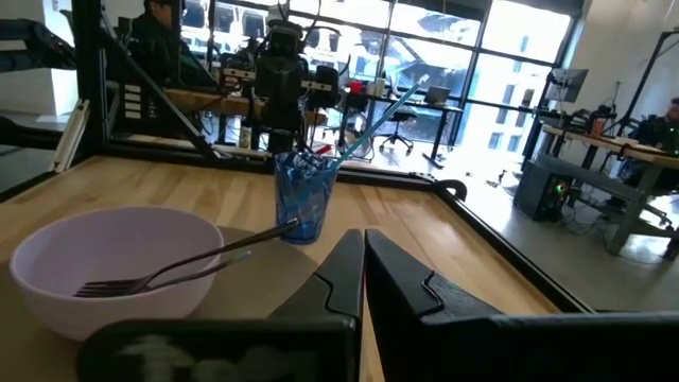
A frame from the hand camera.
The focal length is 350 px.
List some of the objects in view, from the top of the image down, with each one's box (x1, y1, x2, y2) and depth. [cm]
computer monitor: [545, 69, 589, 103], 357.2 cm
laptop: [424, 86, 451, 105], 425.3 cm
blue plastic cup: [275, 153, 336, 244], 44.1 cm
black computer tower: [513, 161, 573, 222], 310.7 cm
white bowl: [10, 207, 224, 341], 27.9 cm
metal fork: [74, 219, 299, 298], 28.6 cm

